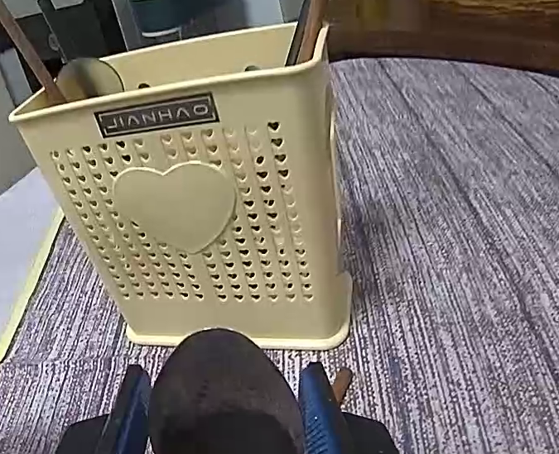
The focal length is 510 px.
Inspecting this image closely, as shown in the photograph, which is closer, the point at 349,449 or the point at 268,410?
the point at 349,449

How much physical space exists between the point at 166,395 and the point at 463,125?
40.6 cm

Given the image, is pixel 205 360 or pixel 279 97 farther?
pixel 279 97

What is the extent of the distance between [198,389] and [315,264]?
130mm

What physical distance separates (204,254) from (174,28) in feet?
2.14

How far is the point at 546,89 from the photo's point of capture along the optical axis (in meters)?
0.48

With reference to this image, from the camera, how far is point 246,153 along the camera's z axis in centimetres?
20.0

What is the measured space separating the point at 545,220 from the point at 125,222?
0.27 m

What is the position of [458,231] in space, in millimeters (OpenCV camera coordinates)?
(118, 2, 320)

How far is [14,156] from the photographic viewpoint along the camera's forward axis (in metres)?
0.99

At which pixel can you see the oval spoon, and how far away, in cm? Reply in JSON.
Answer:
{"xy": [227, 430], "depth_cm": 11.0}

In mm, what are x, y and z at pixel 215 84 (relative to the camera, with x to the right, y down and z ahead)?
(-23, -53, 183)

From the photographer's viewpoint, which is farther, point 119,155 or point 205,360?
point 119,155

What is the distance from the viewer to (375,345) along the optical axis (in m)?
0.26

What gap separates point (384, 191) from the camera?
0.38m

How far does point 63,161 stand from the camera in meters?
0.21

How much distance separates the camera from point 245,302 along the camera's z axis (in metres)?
0.26

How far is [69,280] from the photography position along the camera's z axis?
1.167ft
